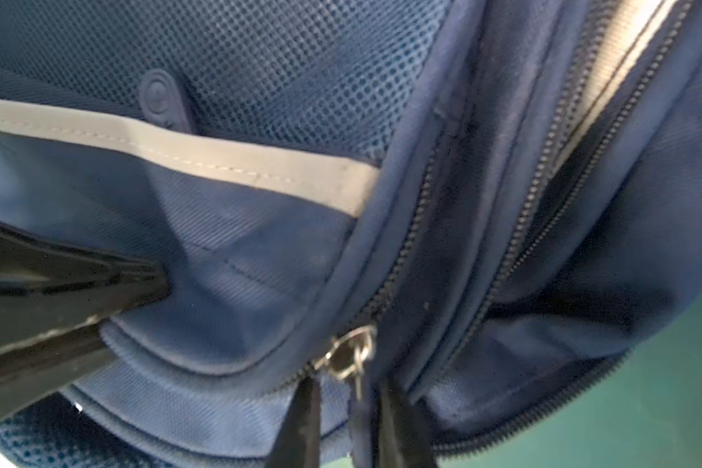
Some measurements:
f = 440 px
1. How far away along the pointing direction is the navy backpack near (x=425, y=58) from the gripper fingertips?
about 0.017 meters
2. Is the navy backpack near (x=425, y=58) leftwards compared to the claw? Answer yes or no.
no
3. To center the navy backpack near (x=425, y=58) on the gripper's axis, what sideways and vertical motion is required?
0.016 meters to the right, 0.069 meters up
